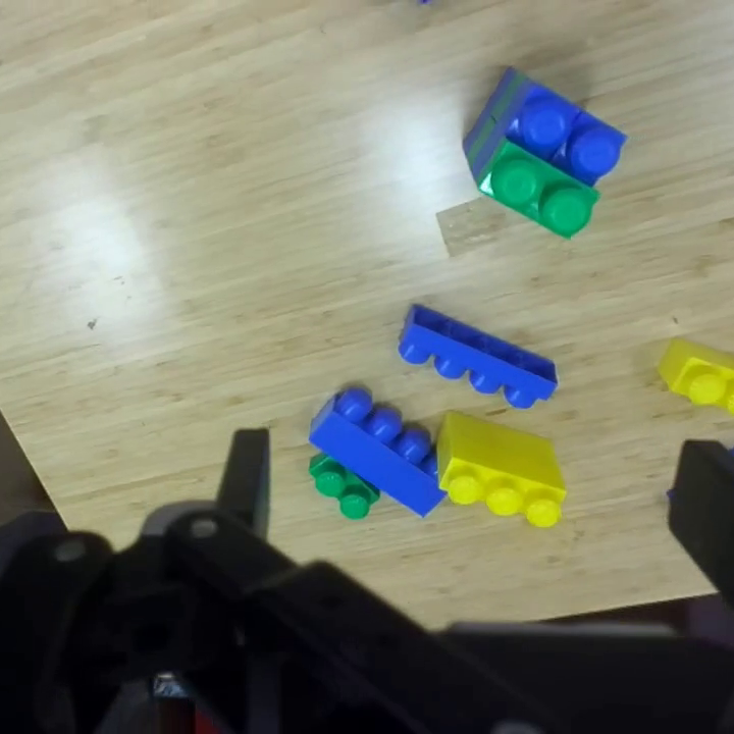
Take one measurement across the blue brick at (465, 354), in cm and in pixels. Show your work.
True size ≈ 13.1 cm
Endpoints: (404, 329), (553, 392)
Apparent size = sqrt((553 - 404)^2 + (392 - 329)^2) = 162 px
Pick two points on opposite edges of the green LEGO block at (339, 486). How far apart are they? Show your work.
True size ≈ 6.5 cm
Endpoints: (309, 465), (369, 508)
Apparent size = sqrt((369 - 309)^2 + (508 - 465)^2) = 74 px
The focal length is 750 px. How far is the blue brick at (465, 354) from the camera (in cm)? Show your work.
Distance from the camera = focal length * true size / apparent size = 750 * 13.1 / 162 = 60.6 cm
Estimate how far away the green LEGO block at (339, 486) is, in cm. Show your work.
Distance from the camera = focal length * true size / apparent size = 750 * 6.5 / 74 = 65.9 cm
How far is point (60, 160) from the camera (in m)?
0.58
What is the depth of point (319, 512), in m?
0.71
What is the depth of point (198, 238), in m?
0.60
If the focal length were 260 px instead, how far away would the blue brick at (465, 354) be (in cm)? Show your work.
Distance from the camera = focal length * true size / apparent size = 260 * 13.1 / 162 = 21.0 cm
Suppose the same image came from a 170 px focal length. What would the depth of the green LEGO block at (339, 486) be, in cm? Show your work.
Distance from the camera = focal length * true size / apparent size = 170 * 6.5 / 74 = 14.9 cm
